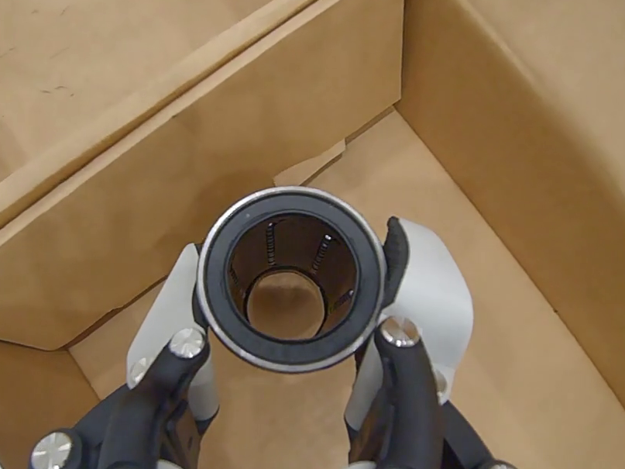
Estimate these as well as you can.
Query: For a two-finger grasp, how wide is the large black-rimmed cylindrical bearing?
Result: 1.9 in
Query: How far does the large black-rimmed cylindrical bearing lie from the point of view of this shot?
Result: 4.3 in
